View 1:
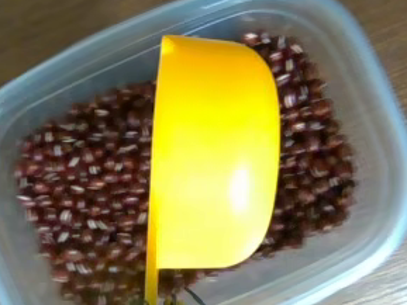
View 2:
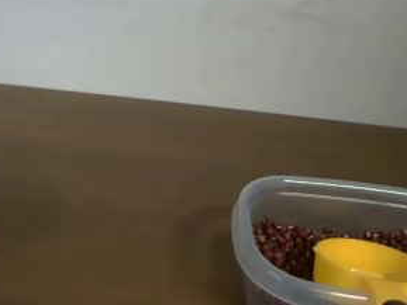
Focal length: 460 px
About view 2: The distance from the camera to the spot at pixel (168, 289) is 13 inches.
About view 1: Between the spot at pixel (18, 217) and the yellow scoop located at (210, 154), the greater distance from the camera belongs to the spot at pixel (18, 217).
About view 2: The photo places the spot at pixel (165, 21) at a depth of 23 inches.
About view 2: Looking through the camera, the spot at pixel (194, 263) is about 14 inches away.
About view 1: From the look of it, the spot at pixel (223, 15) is 7 inches from the camera.
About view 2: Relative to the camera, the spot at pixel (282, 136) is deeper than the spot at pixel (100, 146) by 3 inches.
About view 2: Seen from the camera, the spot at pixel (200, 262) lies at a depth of 14 inches.
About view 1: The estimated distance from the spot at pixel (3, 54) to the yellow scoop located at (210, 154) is 7 inches.
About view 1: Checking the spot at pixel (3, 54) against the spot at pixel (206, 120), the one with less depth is the spot at pixel (206, 120).
